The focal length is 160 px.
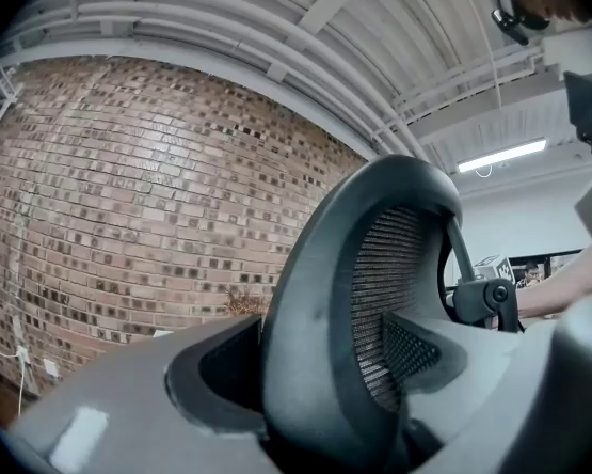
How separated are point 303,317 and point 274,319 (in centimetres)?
1.2

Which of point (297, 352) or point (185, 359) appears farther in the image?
point (297, 352)

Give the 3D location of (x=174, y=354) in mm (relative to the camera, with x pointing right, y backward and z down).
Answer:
(-36, -35, 34)

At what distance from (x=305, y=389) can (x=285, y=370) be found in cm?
1.2

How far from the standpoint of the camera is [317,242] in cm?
6.8

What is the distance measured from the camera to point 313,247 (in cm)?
6.8

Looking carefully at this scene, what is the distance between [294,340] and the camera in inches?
2.25

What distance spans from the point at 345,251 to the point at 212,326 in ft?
0.212

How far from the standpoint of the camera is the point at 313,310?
6.1cm

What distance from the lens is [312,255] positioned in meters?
0.067

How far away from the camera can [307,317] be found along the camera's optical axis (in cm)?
6.0

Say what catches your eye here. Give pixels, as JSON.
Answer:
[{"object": "fine dark mesh", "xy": [392, 279]}]

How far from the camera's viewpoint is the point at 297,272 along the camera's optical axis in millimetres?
65

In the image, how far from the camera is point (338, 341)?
6.0 cm

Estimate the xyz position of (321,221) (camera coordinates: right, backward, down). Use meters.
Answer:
(0.011, -0.070, -0.007)

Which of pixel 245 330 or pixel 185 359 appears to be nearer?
pixel 185 359
